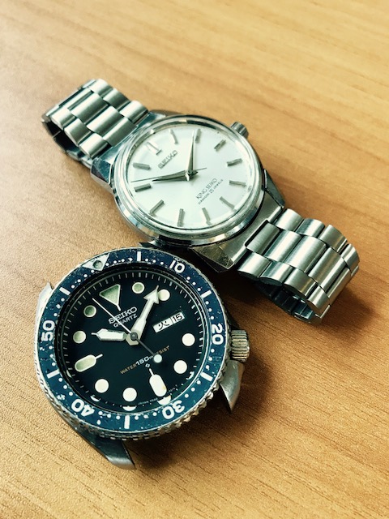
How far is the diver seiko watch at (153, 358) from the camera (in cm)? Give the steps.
Opposite edges: (47, 400), (221, 299)
Physical size ≈ 4.4 cm
Size in pixels = √((221 - 47)² + (400 - 299)²) = 201 px
Focal length ≈ 420 px
Depth = focal length · physical size / size in pixels = 420 · 4.4 / 201 = 9.2 cm
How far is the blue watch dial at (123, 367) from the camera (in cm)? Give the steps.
Opposite edges: (34, 344), (230, 344)
Physical size ≈ 4.1 cm
Size in pixels = 230 - 34 = 196 px
Depth = focal length · physical size / size in pixels = 420 · 4.1 / 196 = 8.8 cm
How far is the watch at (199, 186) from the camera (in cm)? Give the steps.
Opposite edges: (97, 80), (319, 320)
Physical size ≈ 8.2 cm
Size in pixels = √((319 - 97)² + (320 - 80)²) = 327 px
Depth = focal length · physical size / size in pixels = 420 · 8.2 / 327 = 10.5 cm
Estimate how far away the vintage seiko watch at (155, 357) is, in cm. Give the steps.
Opposite edges: (49, 402), (222, 300)
Physical size ≈ 4.4 cm
Size in pixels = √((222 - 49)² + (402 - 300)²) = 201 px
Depth = focal length · physical size / size in pixels = 420 · 4.4 / 201 = 9.2 cm
